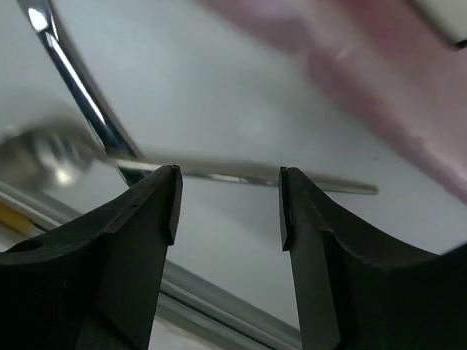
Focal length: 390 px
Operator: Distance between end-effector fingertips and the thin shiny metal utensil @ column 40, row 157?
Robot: About 4.7 in.
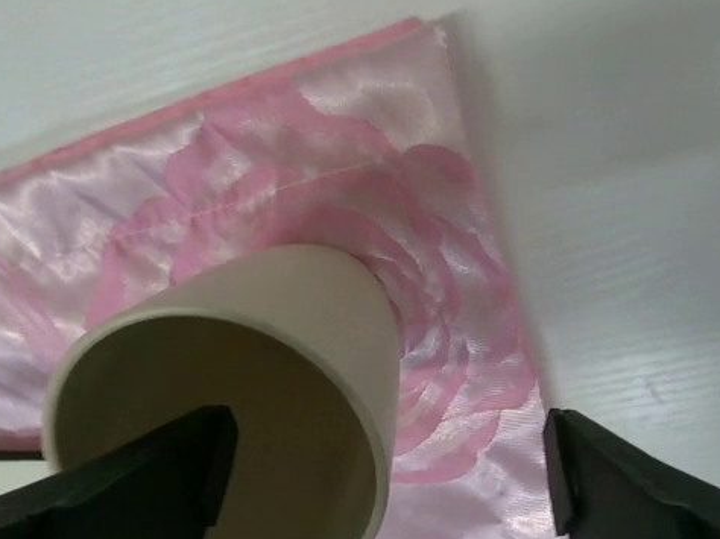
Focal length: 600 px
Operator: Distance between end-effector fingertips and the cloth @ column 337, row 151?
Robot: About 3.7 in.
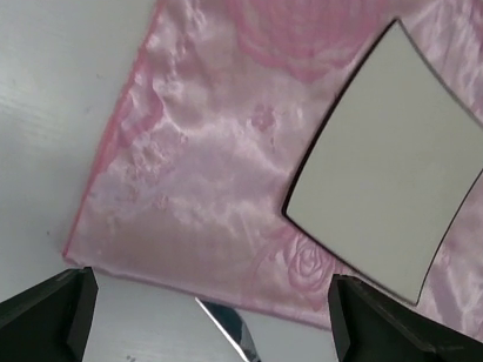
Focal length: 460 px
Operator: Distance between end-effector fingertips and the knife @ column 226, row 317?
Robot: About 11.5 in.
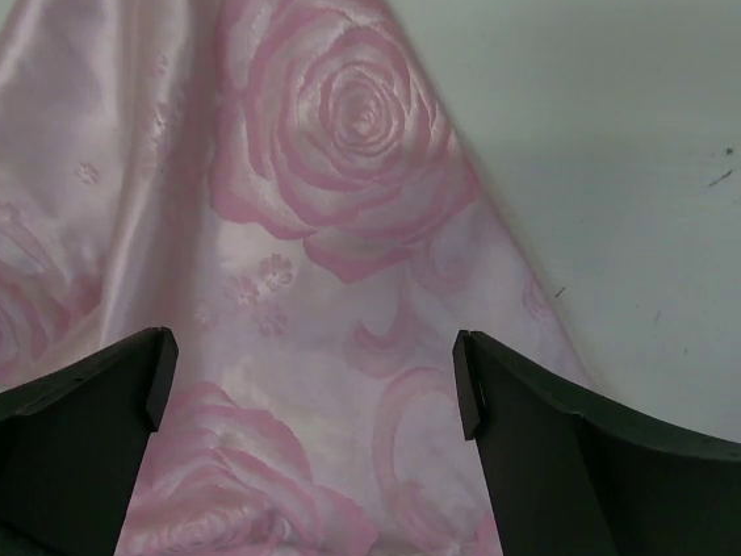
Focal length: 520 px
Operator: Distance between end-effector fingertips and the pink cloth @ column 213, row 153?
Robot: About 4.8 in.
